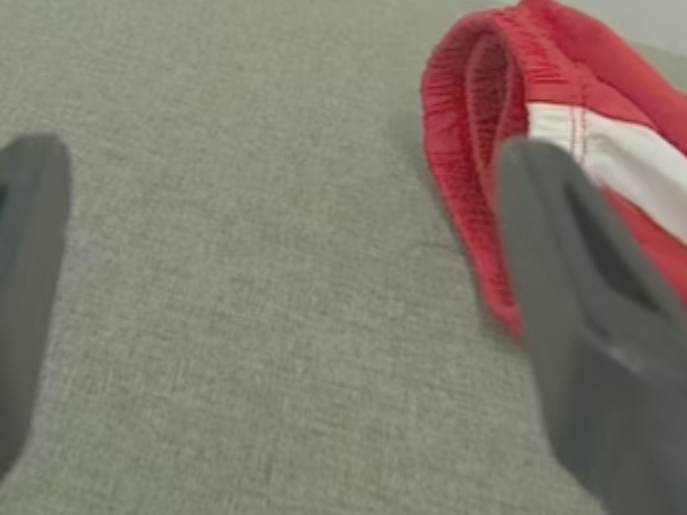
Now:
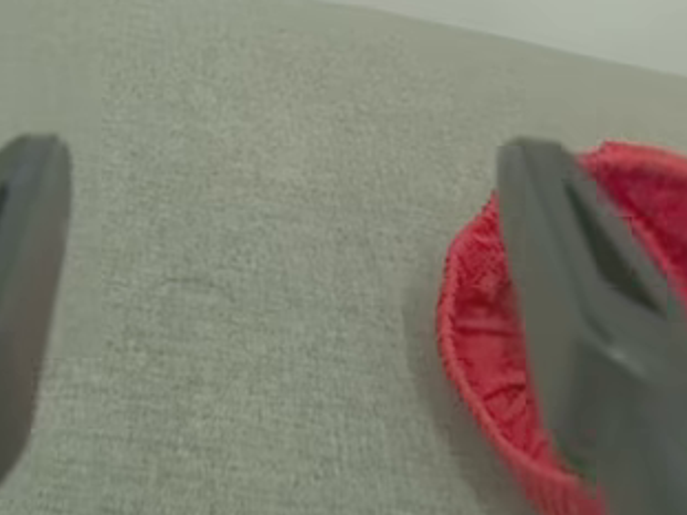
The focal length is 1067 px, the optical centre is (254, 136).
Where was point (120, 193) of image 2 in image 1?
[374, 165]
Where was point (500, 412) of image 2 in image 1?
out of view
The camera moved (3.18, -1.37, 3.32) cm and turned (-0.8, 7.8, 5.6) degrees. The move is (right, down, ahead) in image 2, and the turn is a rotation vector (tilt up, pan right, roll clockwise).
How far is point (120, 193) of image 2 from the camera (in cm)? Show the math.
Same point in image 1: (374, 165)
Lens distortion: small
Without the rotation = (374, 165) rotated by (0.8, -7.8, -5.6) degrees = (230, 145)
Parallax in x = 230 - 120 = 110 px
Pixels from centre = 230 - 254 = -24 px
Depth = (focal length × move right - pixels from centre × move ahead) / parallax = (1067 × 3.18 - (-24) × 3.32) / 110 = (3393.06 - (-79.68)) / 110 = 3472.74 / 110 = 31.6 cm
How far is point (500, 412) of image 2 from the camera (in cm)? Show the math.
Same point in image 1: out of view, so can't triangulate
Estimated depth ≈ 27.2 cm
